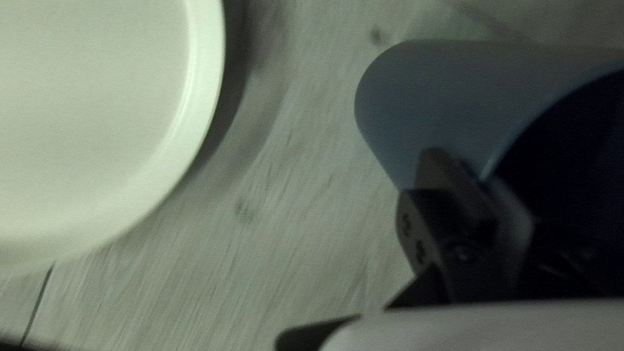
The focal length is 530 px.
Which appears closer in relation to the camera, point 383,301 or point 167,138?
point 383,301

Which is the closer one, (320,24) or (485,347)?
(485,347)

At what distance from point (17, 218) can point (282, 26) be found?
7.07 inches

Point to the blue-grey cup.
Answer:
(458, 96)

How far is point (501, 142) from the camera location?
142mm

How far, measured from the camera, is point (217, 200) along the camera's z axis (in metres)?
0.316

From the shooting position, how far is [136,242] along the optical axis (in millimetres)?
306

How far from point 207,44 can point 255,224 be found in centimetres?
11.6

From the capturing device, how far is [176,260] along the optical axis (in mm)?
320

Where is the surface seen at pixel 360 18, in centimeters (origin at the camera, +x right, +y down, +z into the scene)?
(2.7, -9.0, 31.3)

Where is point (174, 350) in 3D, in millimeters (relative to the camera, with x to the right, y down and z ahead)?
(-90, 115, 341)

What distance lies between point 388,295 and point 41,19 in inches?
8.78

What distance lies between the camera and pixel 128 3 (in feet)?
0.846

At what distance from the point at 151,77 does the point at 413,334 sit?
0.229 meters

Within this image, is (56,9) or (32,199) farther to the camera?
(32,199)

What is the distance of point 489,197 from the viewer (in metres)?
0.143

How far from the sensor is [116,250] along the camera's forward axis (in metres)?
0.303

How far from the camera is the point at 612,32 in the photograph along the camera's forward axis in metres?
0.384
